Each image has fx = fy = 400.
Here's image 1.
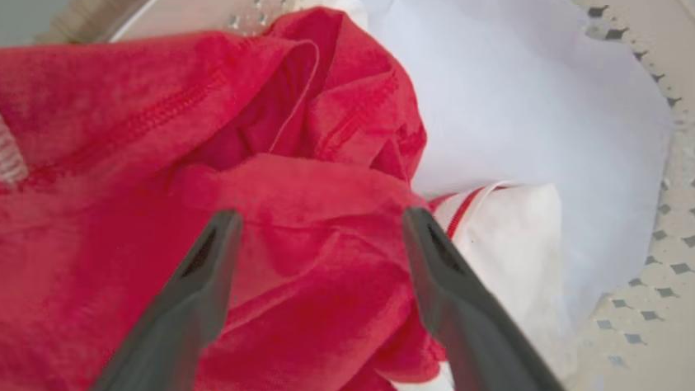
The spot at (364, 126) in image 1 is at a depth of 13.6 cm.
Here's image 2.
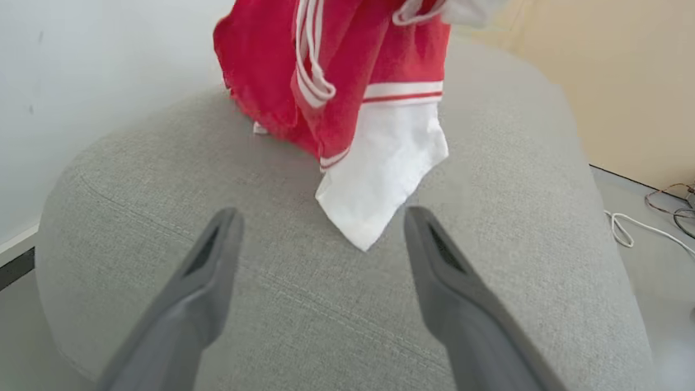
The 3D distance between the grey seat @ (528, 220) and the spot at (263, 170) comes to 24.8 cm.
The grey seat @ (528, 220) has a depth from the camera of 38.7 cm.
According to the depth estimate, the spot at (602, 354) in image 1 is 18.4 cm from the camera.
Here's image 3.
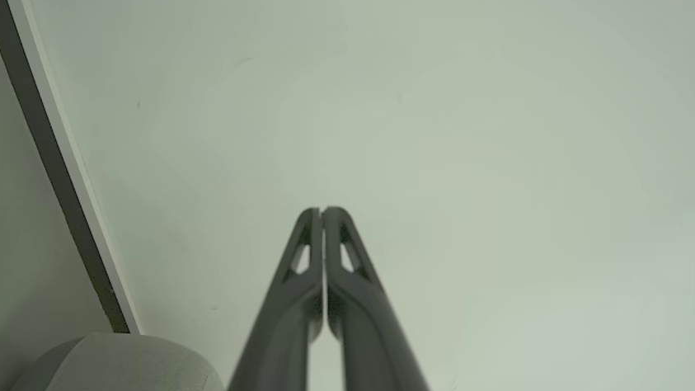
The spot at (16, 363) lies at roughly 61.9 cm from the camera.
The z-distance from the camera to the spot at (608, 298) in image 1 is 19.7 cm.
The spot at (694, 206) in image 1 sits 17.9 cm from the camera.
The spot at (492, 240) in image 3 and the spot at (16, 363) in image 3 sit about 88.2 cm from each other.
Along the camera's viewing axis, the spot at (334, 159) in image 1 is 13.2 cm out.
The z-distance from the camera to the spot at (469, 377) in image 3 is 107.3 cm.
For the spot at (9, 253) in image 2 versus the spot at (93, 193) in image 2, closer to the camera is the spot at (93, 193) in image 2.
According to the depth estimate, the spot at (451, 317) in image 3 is 93.8 cm from the camera.
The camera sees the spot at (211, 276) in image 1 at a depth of 8.2 cm.
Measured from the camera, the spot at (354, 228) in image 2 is 32.2 cm away.
